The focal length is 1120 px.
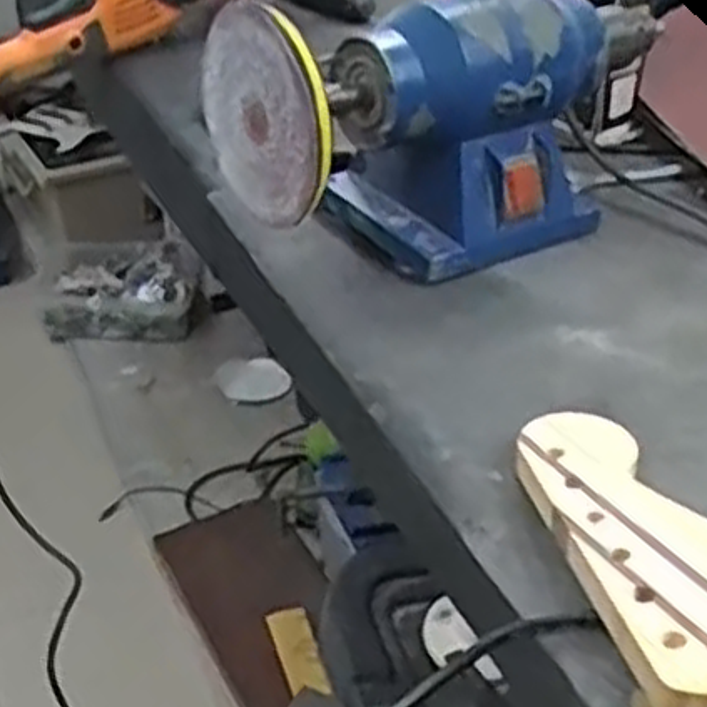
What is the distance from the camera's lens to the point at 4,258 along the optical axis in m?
2.331

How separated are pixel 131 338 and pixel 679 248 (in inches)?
52.67

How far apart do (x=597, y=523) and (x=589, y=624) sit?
0.043 metres

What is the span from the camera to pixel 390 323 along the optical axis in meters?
0.632

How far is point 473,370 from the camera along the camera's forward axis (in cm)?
59.8

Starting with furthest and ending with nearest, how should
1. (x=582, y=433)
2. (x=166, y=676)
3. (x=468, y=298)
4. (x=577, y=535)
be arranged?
(x=166, y=676)
(x=468, y=298)
(x=582, y=433)
(x=577, y=535)

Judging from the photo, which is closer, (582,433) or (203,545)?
(582,433)

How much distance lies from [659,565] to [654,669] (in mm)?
55

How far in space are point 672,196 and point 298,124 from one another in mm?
320

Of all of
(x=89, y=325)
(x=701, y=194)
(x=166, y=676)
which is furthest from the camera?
(x=89, y=325)

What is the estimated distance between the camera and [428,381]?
58.6 centimetres

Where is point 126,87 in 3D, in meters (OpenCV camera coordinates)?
(-0.216, -0.253, 1.054)

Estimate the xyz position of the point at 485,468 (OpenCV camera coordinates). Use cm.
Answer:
(6.2, 5.4, 53.4)

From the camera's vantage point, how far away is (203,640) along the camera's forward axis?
143.7cm

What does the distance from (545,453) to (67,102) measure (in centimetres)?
197.1

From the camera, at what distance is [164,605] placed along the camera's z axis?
1443 millimetres

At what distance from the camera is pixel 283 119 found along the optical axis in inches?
23.19

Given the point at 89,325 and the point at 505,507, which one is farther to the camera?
the point at 89,325

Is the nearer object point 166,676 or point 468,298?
point 468,298

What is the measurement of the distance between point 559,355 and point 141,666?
96.9cm

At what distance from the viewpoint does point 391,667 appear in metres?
0.889

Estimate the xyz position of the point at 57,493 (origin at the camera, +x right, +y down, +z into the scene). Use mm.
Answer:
(-421, 200, 1574)

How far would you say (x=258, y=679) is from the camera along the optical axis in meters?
1.428
